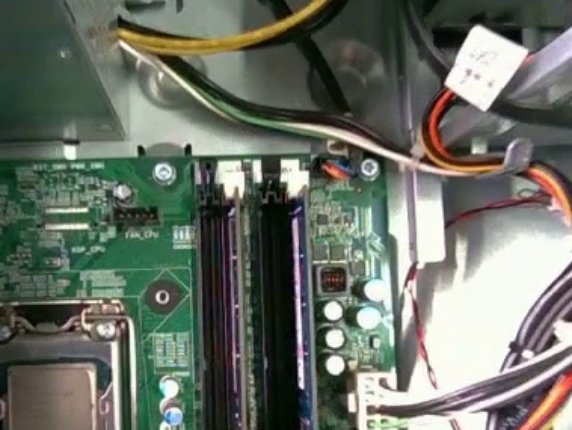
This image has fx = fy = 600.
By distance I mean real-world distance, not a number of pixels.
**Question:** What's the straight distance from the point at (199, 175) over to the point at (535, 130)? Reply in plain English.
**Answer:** 11.2 cm

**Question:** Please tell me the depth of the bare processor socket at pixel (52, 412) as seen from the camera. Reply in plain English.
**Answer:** Looks like 18.6 cm.

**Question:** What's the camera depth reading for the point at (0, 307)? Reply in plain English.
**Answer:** It's 19.2 cm away.

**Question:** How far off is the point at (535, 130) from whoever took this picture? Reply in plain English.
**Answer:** Its depth is about 21.0 cm.

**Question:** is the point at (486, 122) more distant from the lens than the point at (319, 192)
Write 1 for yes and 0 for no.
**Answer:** 0

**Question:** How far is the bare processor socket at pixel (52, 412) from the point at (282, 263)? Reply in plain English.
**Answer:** The distance is about 9.2 cm.

